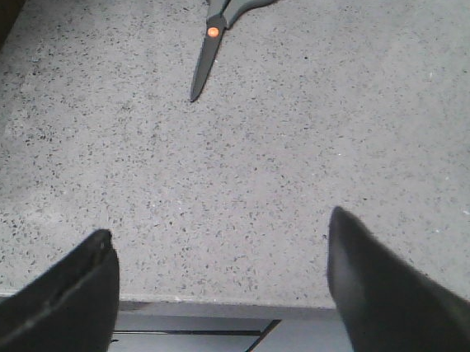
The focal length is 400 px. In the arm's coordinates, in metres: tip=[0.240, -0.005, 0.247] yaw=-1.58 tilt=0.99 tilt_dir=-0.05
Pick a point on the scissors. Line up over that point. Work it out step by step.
Scissors: at (230, 2)
Where the gripper would land: (213, 349)
Offset right in the picture: about 0.017 m
Offset up in the picture: about 0.301 m
Picture right, in the arm's axes = (cos(yaw), sin(yaw)) = (cos(-1.58), sin(-1.58)) = (-0.009, -1.000)
Picture up, in the arm's axes = (-sin(yaw), cos(yaw)) = (1.000, -0.009)
Move = offset right * picture right + offset up * picture up = 0.017 * (-0.009, -1.000) + 0.301 * (1.000, -0.009) = (0.301, -0.020) m
Goal = tip + move = (0.240, -0.005) + (0.301, -0.020) = (0.541, -0.025) m
Length of the move = sqrt(0.301^2 + (-0.020)^2) = 0.302 m
Lined up already (within 0.02 m)? 0.302 >= 0.02, so no
